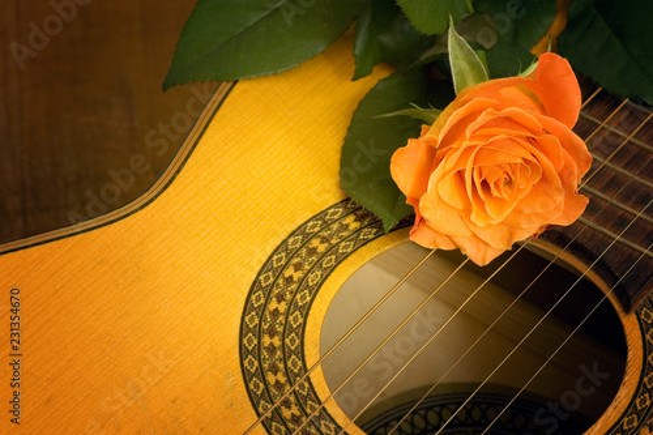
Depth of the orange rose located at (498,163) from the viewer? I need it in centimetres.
I'd say 24.0 centimetres.
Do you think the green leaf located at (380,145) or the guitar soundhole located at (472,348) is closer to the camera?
The green leaf.
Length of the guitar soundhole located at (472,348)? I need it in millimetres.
Somewhere around 97 millimetres.
